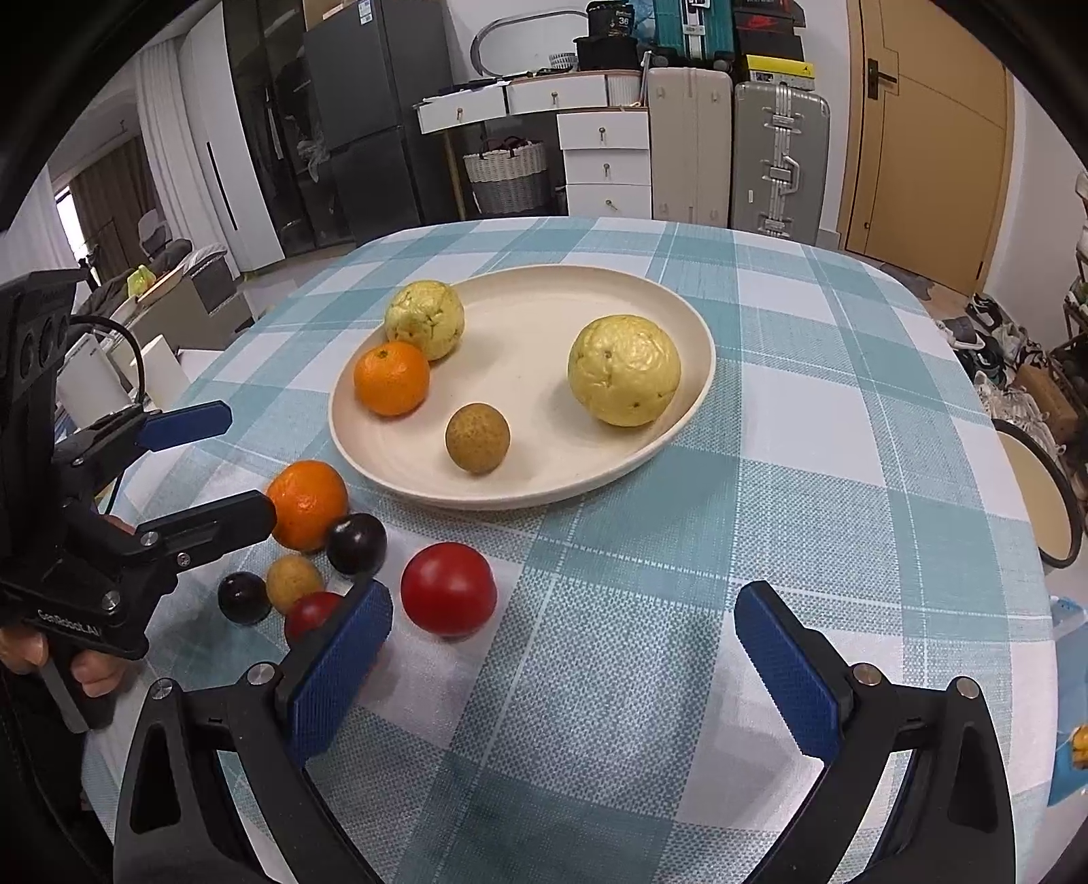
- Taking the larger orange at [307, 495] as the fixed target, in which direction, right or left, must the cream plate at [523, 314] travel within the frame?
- Left
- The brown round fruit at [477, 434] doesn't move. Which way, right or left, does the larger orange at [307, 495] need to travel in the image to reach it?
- Right
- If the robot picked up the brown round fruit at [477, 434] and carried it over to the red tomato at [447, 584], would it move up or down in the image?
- Down
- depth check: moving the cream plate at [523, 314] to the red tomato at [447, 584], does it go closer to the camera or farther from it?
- Closer
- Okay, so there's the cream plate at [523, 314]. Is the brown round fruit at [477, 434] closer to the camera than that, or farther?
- Closer
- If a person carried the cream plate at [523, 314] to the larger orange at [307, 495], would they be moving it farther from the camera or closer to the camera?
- Closer
